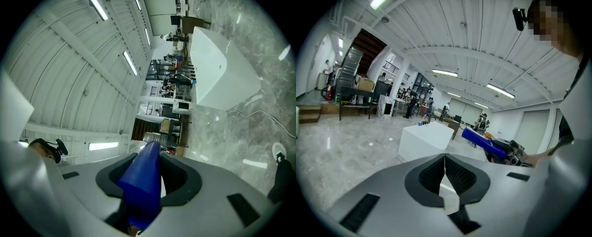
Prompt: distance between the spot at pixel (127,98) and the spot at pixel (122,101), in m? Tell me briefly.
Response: Close to 0.3m.

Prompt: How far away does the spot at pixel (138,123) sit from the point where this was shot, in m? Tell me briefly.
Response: Looks like 4.2m.

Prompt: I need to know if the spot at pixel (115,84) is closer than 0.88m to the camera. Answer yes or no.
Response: no

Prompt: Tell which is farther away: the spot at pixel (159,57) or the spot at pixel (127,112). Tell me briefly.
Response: The spot at pixel (159,57), I'd say.

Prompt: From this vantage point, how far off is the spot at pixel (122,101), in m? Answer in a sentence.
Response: The spot at pixel (122,101) sits about 2.8m away.

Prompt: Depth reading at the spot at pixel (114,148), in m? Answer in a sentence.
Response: The camera is 2.7m from the spot at pixel (114,148).

